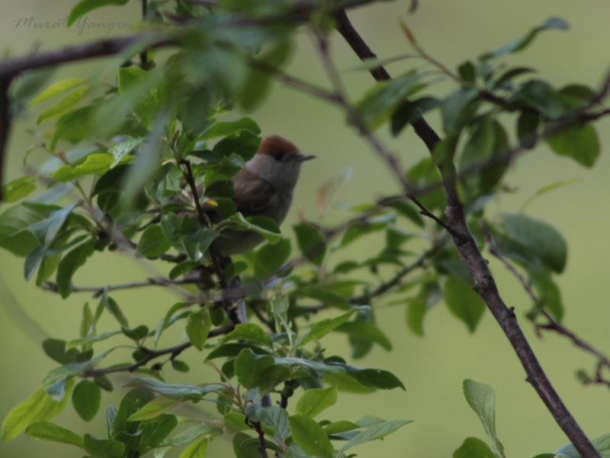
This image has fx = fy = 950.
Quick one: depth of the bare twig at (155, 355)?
Estimated at 56.6 centimeters.
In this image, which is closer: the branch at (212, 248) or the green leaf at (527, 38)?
I'd say the green leaf.
